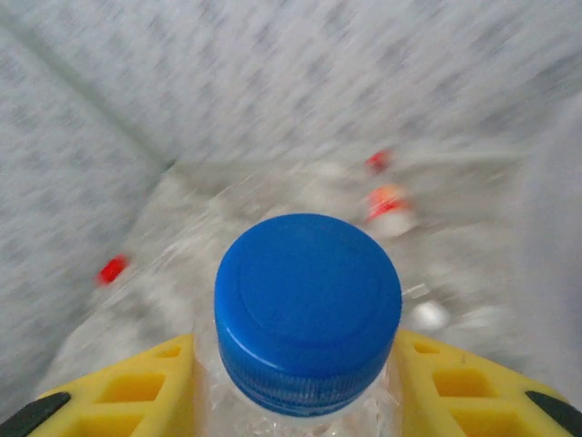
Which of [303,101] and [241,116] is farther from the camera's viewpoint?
[241,116]

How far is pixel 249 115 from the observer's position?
0.678m

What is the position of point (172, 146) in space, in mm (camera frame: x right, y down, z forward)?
(-300, -182, 887)

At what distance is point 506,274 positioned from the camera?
0.419 m

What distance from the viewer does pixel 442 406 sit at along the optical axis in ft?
0.190

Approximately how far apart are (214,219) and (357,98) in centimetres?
36.4

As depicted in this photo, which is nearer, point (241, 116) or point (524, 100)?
point (524, 100)

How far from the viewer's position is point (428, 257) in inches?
18.71

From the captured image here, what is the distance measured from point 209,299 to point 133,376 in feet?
1.861

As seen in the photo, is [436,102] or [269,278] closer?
[269,278]

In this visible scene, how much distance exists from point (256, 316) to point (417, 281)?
43.8 centimetres

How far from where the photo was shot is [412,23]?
421 mm

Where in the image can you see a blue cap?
(307, 305)

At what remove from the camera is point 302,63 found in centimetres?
52.9

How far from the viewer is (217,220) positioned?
71.4cm

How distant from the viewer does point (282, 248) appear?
3.03 inches

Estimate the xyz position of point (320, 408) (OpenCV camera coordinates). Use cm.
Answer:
(0.5, 3.6, 6.6)

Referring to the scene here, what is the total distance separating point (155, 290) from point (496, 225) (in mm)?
594
